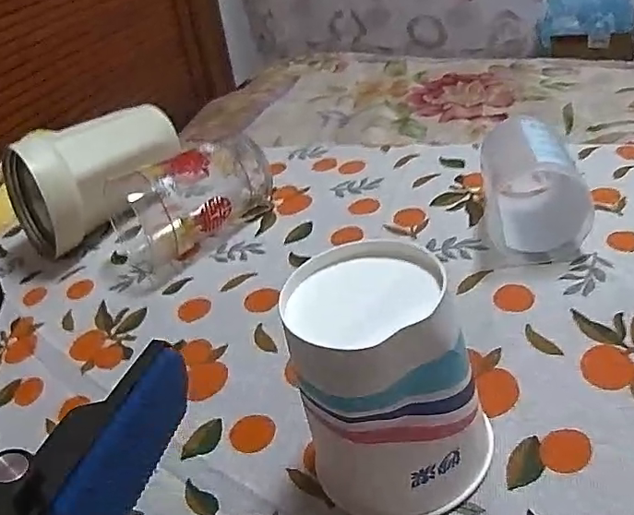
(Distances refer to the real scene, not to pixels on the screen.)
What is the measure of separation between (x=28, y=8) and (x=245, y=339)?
37.95 inches

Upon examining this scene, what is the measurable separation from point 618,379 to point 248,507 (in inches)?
6.46

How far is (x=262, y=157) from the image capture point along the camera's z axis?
1.288 feet

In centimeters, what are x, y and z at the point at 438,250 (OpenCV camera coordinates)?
(7.0, -0.4, 32.6)

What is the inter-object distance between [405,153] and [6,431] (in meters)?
0.34

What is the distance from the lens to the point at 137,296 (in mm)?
353

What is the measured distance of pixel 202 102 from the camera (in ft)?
4.86

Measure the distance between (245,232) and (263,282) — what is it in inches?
2.58

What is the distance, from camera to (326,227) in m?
0.38

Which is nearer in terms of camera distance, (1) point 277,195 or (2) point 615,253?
(2) point 615,253

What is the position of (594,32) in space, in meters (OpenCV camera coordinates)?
(0.943, -0.768, 1.678)

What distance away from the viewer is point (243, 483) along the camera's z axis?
0.22 meters

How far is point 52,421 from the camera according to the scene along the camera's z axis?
0.27 meters

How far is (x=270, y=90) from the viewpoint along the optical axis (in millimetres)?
1368

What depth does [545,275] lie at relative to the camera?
0.28 metres

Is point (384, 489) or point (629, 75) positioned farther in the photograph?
point (629, 75)

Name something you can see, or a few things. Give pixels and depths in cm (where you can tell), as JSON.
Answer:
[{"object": "paper cup", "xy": [388, 389], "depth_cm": 16.4}, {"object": "cream tumbler", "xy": [89, 177], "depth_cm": 39.3}, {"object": "glass", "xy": [195, 205]}, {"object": "clear cup", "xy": [536, 196]}]
